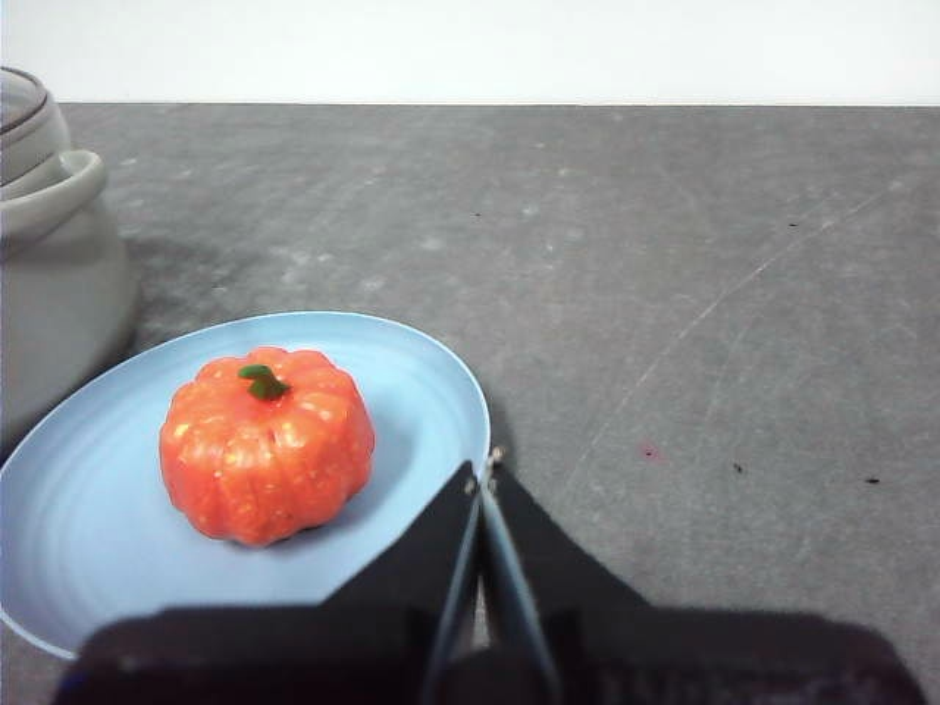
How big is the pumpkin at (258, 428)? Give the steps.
Real size ≈ 7.4 cm
Edges: (233, 357), (295, 530)
Size in the image = √((295 − 233)² + (530 − 357)²) = 184 px
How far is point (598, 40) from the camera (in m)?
0.691
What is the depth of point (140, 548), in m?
0.265
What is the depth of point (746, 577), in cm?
24.4
